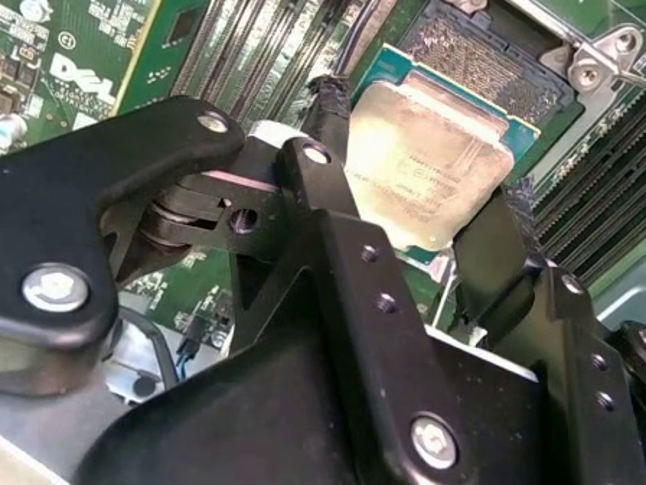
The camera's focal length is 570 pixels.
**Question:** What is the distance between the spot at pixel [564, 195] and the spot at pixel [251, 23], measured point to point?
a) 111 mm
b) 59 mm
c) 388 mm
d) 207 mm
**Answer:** a

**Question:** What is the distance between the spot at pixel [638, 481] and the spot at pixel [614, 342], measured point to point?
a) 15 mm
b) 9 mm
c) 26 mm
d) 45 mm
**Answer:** d

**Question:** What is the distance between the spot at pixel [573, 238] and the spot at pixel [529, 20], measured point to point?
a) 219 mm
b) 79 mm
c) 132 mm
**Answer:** b

